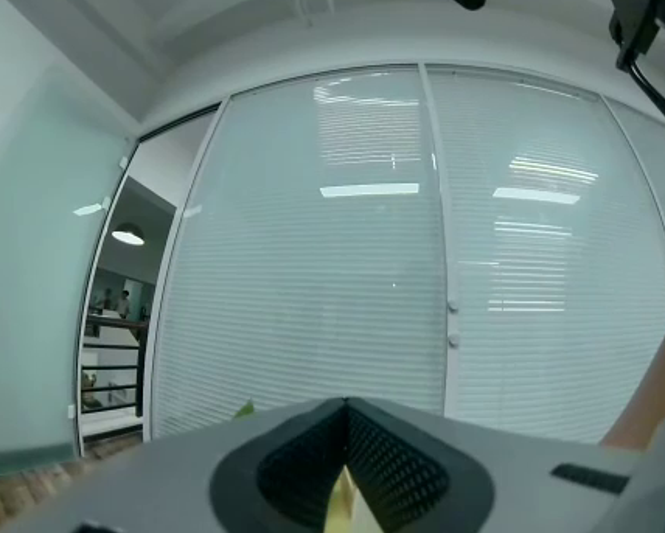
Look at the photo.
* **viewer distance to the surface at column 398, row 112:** 0.81 m
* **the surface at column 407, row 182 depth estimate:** 0.72 m
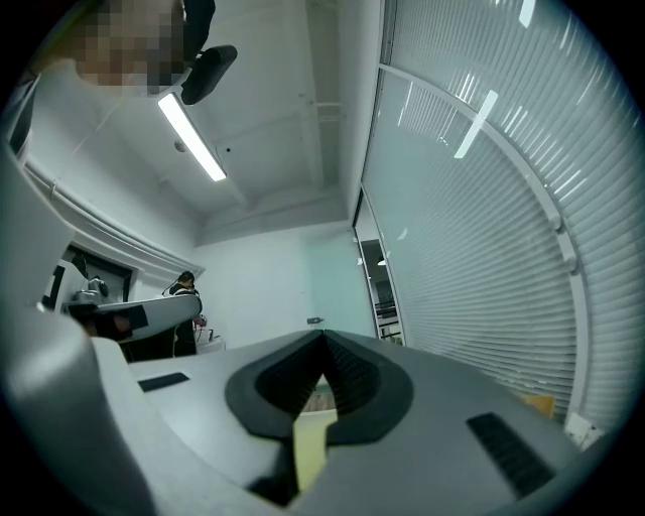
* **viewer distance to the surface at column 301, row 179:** 2.41 m
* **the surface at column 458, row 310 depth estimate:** 0.48 m
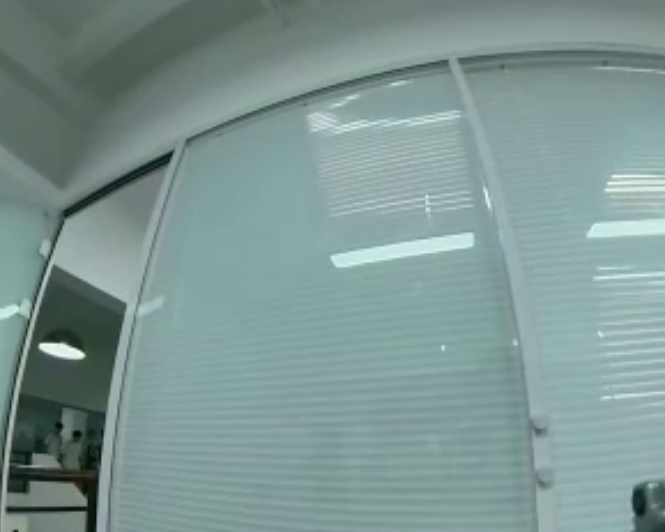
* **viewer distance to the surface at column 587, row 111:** 0.85 m
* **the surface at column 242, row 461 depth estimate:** 0.65 m
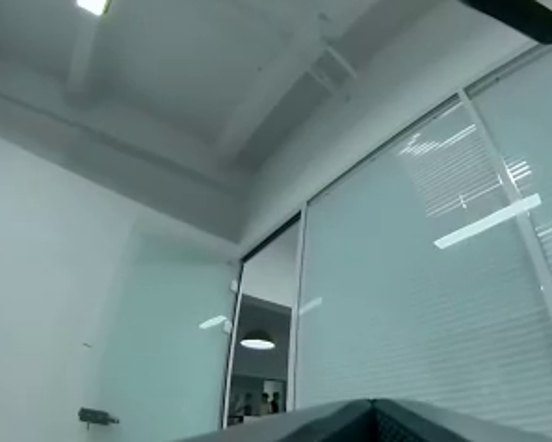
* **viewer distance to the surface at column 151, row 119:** 2.44 m
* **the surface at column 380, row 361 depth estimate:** 0.78 m
